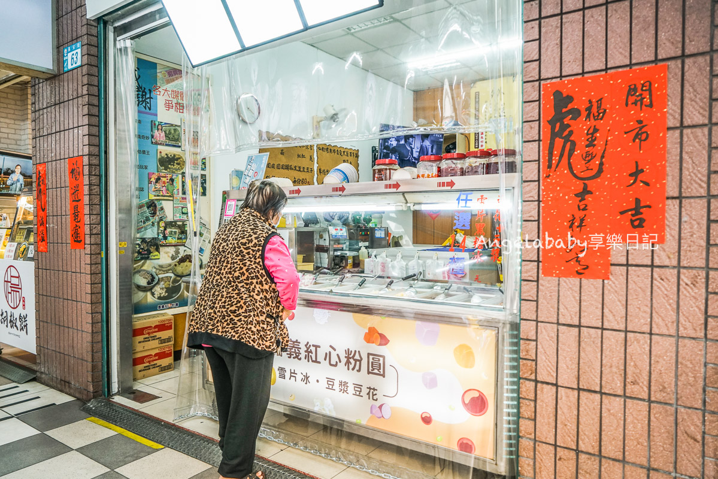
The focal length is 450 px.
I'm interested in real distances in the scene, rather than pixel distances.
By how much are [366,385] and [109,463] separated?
1.57m

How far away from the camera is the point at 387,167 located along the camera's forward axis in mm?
2820

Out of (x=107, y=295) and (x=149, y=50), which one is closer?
(x=107, y=295)

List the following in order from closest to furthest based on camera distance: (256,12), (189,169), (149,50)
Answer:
(256,12)
(189,169)
(149,50)

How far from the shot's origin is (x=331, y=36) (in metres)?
3.93

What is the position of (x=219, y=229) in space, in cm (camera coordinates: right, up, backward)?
(-76, 5, -242)

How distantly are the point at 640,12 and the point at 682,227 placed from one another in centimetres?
77

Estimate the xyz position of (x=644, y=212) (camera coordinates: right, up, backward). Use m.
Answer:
(1.02, 0.10, -1.59)

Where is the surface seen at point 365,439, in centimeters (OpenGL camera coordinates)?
(4, -123, -275)

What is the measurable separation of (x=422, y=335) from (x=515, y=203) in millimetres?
869

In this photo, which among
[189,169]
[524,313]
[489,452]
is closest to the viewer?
[524,313]

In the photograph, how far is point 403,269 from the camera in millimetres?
3174

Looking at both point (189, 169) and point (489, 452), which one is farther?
point (189, 169)

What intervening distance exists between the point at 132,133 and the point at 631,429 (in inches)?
148

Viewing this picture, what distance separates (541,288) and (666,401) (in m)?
0.56

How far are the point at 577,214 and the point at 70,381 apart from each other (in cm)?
400

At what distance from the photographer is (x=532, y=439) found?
1.85 meters

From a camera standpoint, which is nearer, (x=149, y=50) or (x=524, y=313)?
(x=524, y=313)

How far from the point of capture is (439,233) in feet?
16.4

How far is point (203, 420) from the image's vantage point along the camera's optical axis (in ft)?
10.3

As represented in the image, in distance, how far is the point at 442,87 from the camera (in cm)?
228

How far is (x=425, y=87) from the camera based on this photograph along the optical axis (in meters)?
2.33

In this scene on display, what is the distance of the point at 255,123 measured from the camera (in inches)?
116
